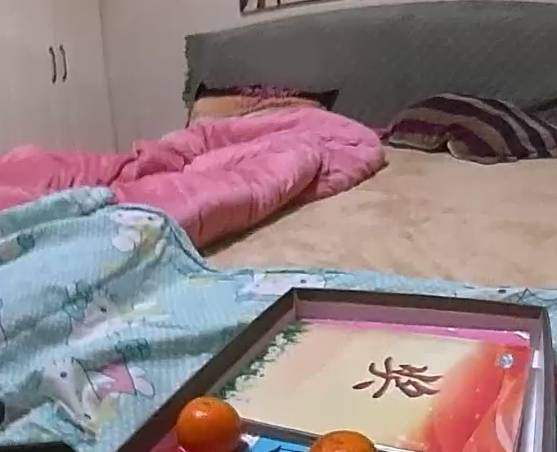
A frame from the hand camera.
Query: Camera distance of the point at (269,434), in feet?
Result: 1.0
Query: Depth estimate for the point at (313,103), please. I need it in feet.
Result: 6.9
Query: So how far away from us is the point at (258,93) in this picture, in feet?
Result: 7.5
